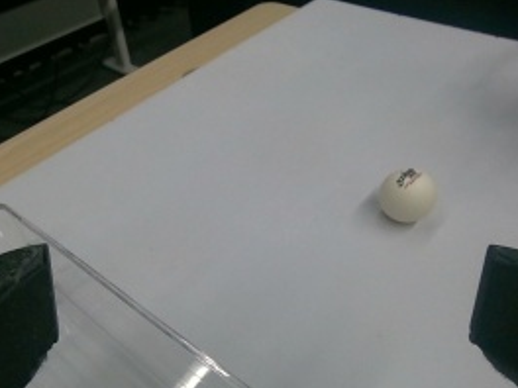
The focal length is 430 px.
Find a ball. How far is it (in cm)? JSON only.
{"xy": [407, 193], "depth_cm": 30.1}
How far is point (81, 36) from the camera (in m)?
2.226
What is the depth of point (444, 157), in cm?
38.1
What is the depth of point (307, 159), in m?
0.393
